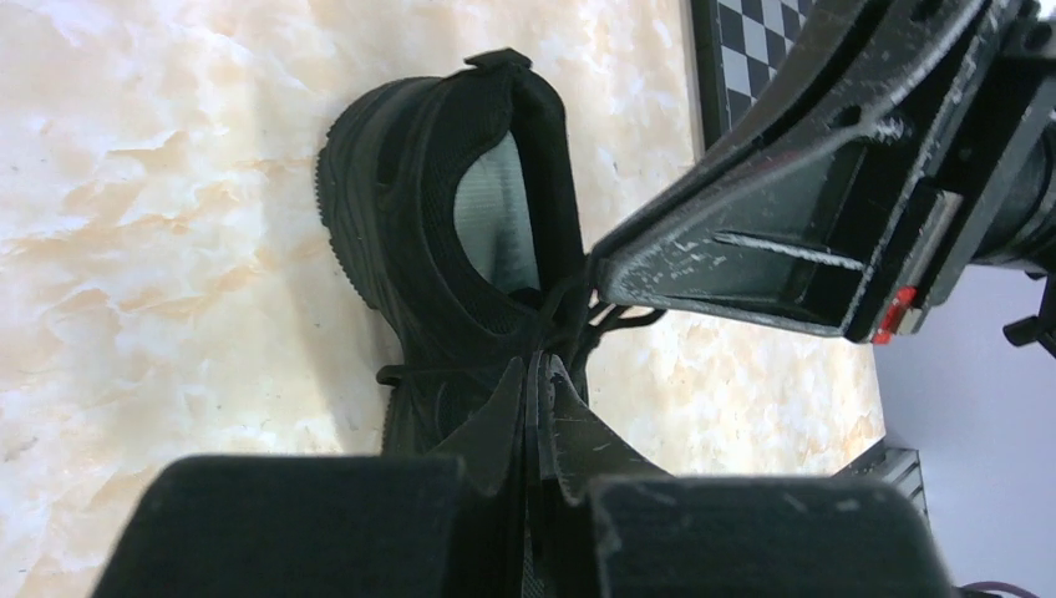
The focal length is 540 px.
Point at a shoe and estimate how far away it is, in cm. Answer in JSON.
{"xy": [456, 242], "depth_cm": 19.5}
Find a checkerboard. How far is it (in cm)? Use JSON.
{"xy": [746, 30], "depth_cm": 46.4}
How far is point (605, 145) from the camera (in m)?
0.373
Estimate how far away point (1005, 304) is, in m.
0.564
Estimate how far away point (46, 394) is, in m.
0.189
